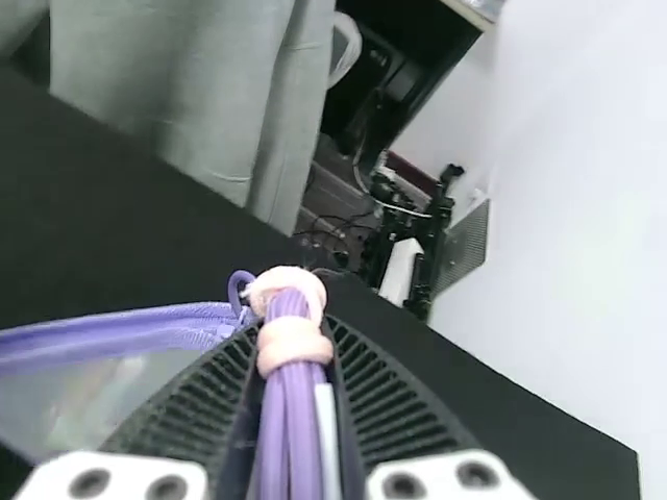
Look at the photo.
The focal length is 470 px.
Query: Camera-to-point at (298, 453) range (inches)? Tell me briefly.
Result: 3.7 inches, roughly.
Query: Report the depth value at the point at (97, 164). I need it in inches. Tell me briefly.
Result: I'd estimate 18.9 inches.
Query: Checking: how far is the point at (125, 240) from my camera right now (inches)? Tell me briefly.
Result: Its depth is about 17.6 inches.
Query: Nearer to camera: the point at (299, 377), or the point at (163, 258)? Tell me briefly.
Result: That would be the point at (299, 377).
